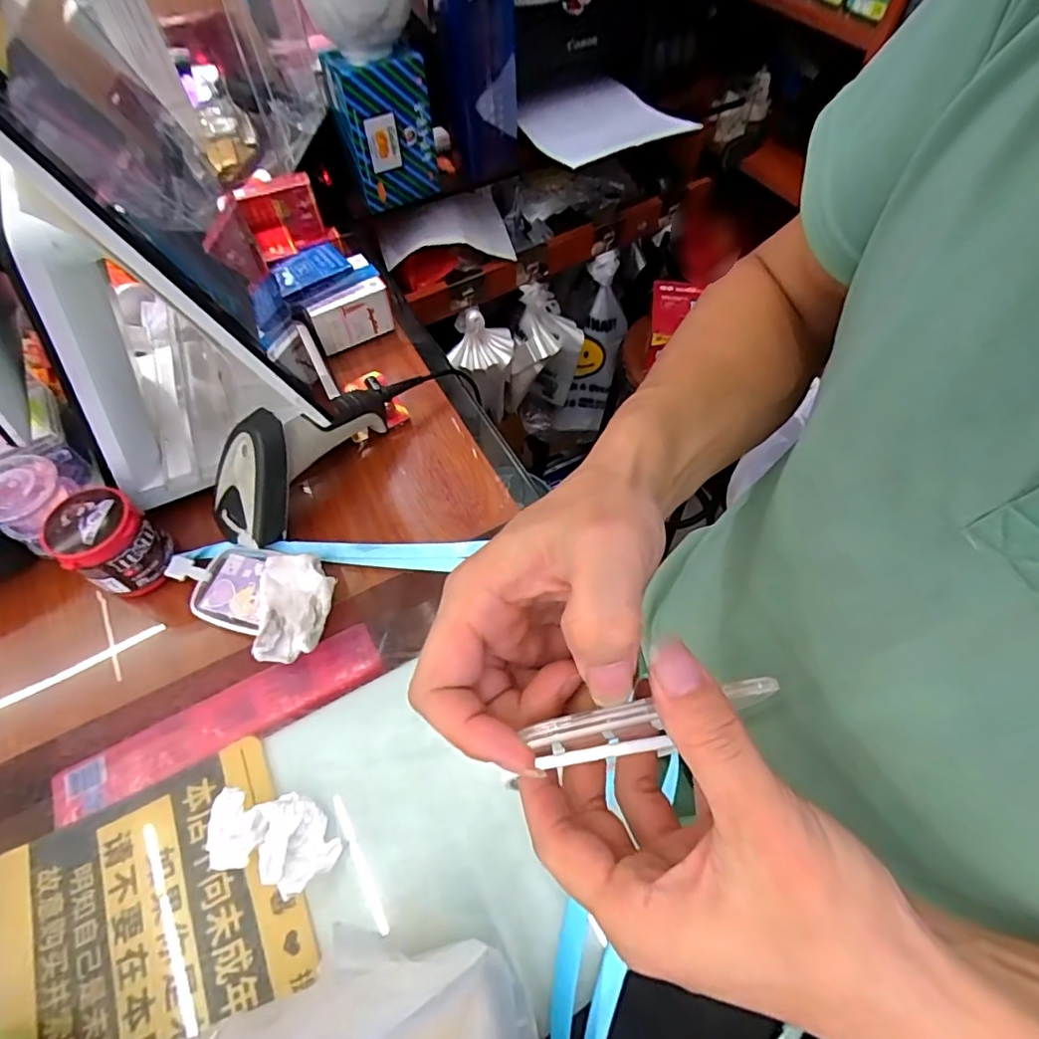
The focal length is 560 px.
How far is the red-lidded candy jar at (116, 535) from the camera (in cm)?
46.2
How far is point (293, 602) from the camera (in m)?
0.436
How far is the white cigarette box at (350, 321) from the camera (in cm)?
62.7
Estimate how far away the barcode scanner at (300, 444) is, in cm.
50.5
